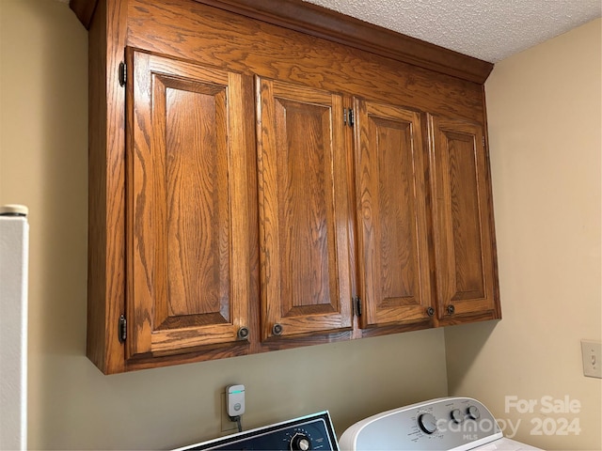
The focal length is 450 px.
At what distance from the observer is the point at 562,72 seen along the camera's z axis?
1.62 meters

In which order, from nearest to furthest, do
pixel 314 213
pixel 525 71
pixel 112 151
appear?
pixel 112 151 < pixel 314 213 < pixel 525 71

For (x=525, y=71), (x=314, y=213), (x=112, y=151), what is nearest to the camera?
(x=112, y=151)

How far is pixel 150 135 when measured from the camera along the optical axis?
43.5 inches

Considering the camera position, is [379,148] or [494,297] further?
[494,297]

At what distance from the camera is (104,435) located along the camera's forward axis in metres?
1.27

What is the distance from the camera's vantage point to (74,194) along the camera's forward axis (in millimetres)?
1297

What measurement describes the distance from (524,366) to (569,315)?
0.28 m

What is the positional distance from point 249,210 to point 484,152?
112 centimetres

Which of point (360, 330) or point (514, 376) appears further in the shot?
point (514, 376)

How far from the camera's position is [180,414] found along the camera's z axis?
140 centimetres

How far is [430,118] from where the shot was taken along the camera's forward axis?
1.66m

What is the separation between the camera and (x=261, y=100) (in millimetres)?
1285

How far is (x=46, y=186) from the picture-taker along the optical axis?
1261 millimetres

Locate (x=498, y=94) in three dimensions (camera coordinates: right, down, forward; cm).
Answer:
(81, -54, 184)

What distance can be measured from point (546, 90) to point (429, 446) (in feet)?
4.46

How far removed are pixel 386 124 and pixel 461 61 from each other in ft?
1.62

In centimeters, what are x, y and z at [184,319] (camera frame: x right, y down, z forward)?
(-29, 24, 111)

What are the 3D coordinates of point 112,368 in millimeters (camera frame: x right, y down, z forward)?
(-434, 330, 1027)

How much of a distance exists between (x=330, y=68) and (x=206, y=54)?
0.42m

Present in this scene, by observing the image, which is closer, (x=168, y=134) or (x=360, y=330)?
(x=168, y=134)

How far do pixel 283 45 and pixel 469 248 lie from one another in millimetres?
1023

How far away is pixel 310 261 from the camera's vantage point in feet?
4.34
